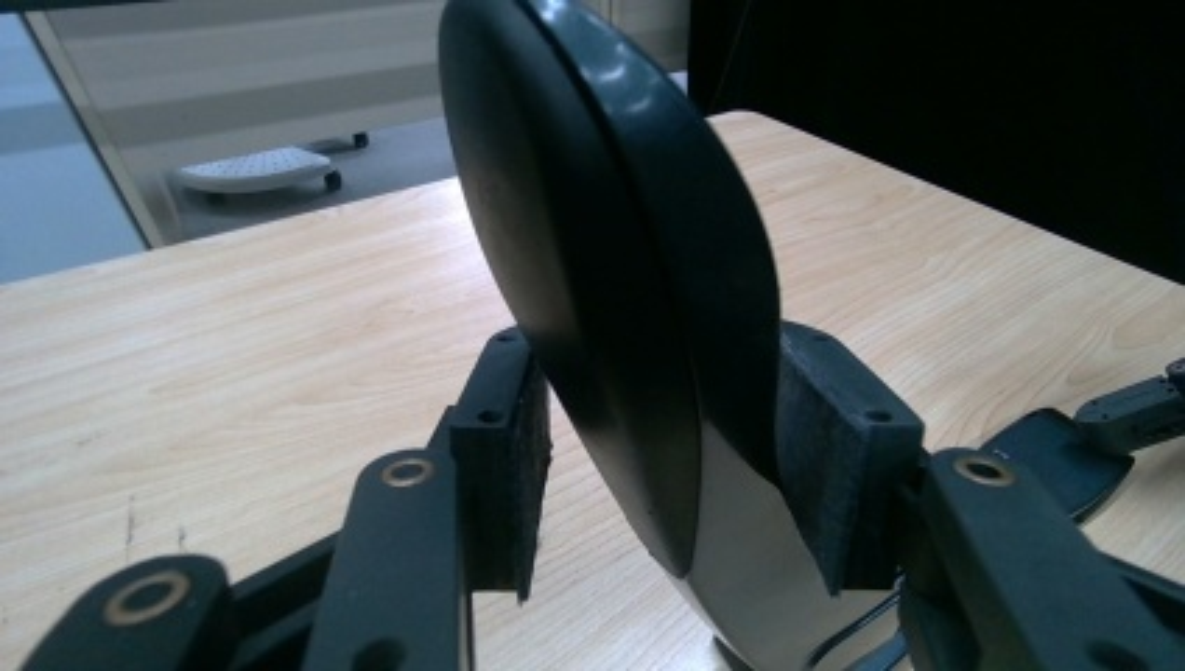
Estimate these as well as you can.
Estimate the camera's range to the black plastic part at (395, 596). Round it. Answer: 6 centimeters
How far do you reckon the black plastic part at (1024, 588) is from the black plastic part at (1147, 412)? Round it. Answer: 30 centimeters
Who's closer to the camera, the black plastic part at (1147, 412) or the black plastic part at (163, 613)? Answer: the black plastic part at (163, 613)
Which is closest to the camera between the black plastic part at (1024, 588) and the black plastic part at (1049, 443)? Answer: the black plastic part at (1024, 588)
